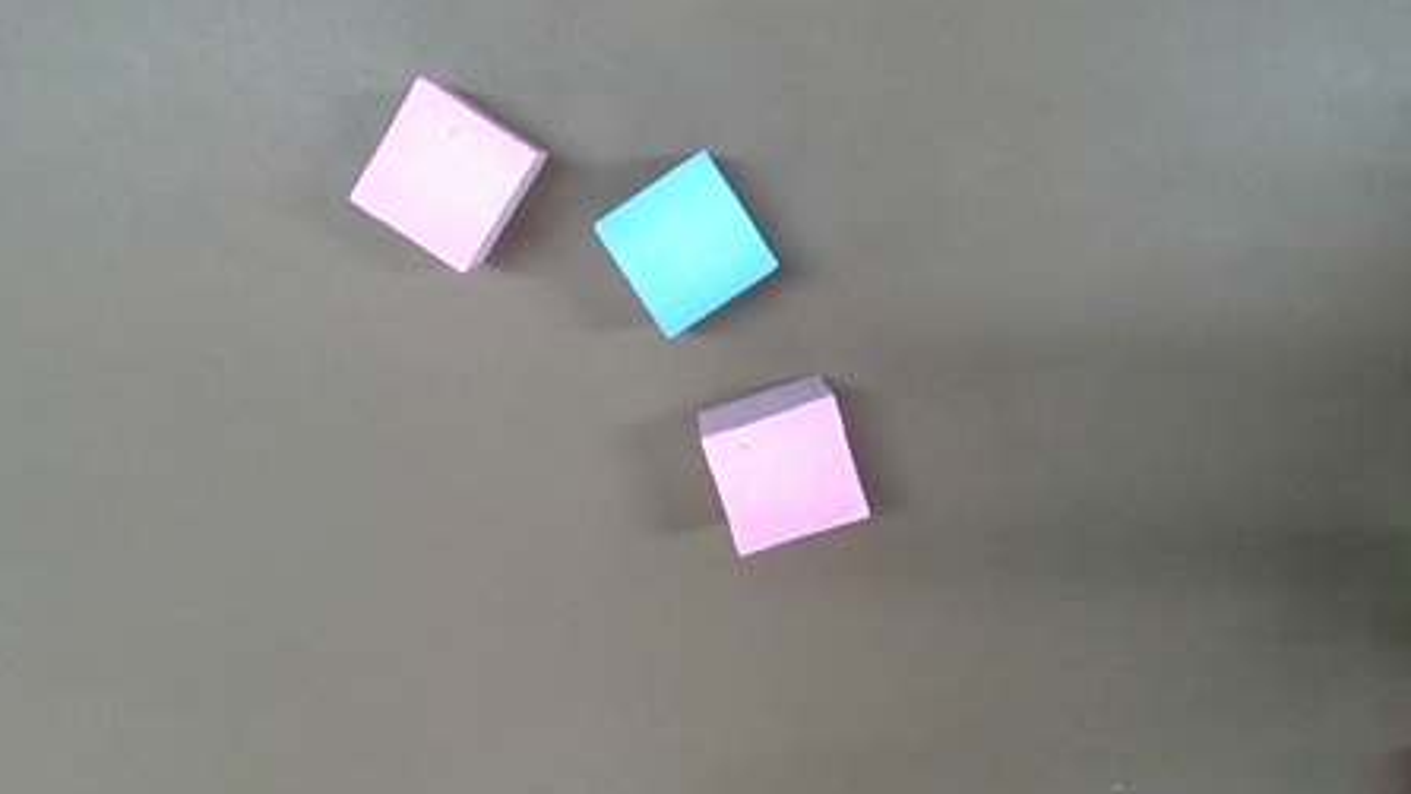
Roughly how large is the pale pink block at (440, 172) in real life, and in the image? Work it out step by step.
Physical size ≈ 6.5 cm
Edges: (383, 136), (512, 217)
Apparent size = sqrt((512 - 383)^2 + (217 - 136)^2) = 152 px
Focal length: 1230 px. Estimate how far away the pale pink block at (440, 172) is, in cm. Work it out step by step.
Depth = focal length * physical size / apparent size = 1230 * 6.5 / 152 = 52.6 cm
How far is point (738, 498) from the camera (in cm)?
56.3
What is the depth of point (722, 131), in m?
0.58
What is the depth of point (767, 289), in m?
0.60
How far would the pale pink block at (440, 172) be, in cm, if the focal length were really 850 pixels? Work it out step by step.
Depth = focal length * physical size / apparent size = 850 * 6.5 / 152 = 36.3 cm
